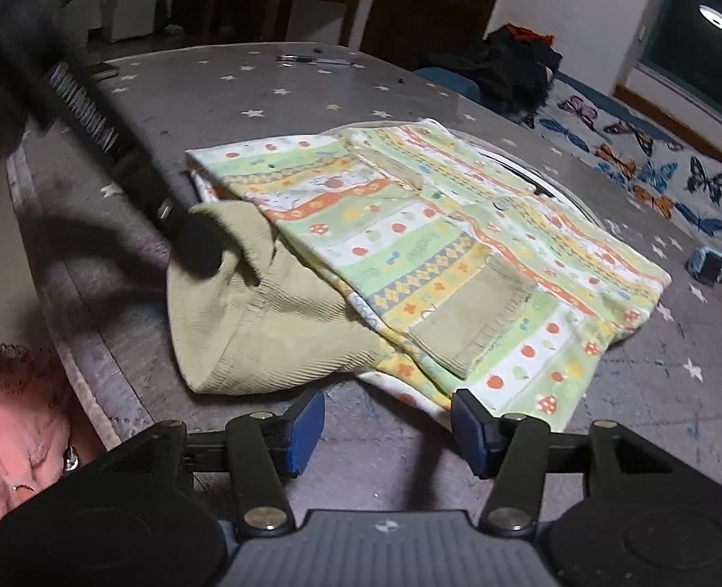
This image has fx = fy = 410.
Prompt: For this image, determine the depth of the khaki cuff seen at 471,323.
Options: 22.4 in | 8.7 in | 35.9 in | 14.0 in
Response: 8.7 in

Prompt: What's the depth to the blue toy seen at 709,262?
Options: 14.7 in | 8.5 in | 25.3 in | 43.7 in
Response: 14.7 in

Prompt: Would you say the grey star-print table seen at 665,412 or the pen seen at 314,59 is farther from the camera?
Options: the grey star-print table | the pen
Response: the pen

Prompt: What distance is the spot at 546,90 from the camera at?
Options: 31.6 in | 142.0 in | 67.0 in
Response: 67.0 in

Prompt: The spot at 138,249 vs the butterfly-print cushion seen at 665,172: is the first one nearer the camera?
Options: Yes | No
Response: Yes

Prompt: Estimate depth: the spot at 578,163.
Options: 38.0 in | 64.0 in | 22.6 in | 13.4 in
Response: 22.6 in

